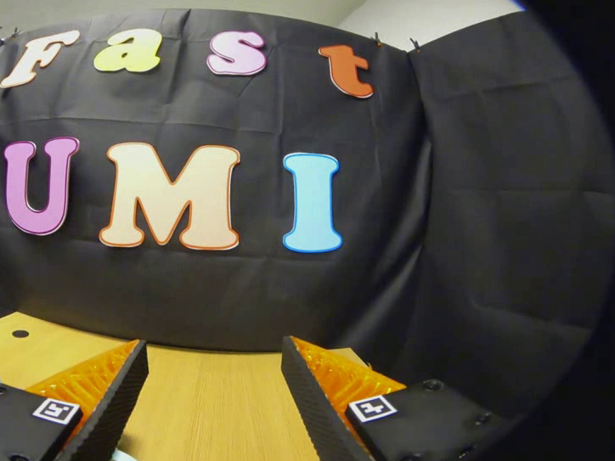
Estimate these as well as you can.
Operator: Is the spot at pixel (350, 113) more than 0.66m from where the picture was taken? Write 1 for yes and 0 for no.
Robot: 1
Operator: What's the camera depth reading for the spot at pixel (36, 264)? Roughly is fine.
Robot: 0.46m.
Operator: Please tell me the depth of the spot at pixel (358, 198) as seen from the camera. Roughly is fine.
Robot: 0.82m.
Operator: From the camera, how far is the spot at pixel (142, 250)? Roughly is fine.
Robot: 0.58m.
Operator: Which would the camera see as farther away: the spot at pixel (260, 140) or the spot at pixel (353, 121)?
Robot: The spot at pixel (353, 121).
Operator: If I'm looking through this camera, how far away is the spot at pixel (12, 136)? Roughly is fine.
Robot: 0.40m.
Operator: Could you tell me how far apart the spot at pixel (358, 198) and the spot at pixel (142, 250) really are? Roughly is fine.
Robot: 0.63m.
